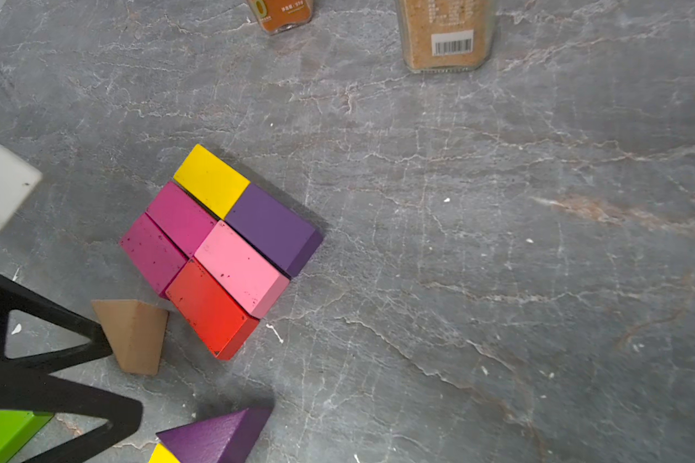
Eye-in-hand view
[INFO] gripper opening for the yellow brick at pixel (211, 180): 3.0 centimetres
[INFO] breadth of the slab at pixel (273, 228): 3.0 centimetres
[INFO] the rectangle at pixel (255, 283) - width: 2.9 centimetres
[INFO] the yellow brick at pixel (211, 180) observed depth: 25.5 centimetres
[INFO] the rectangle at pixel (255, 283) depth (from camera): 22.0 centimetres
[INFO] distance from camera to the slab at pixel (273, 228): 22.7 centimetres
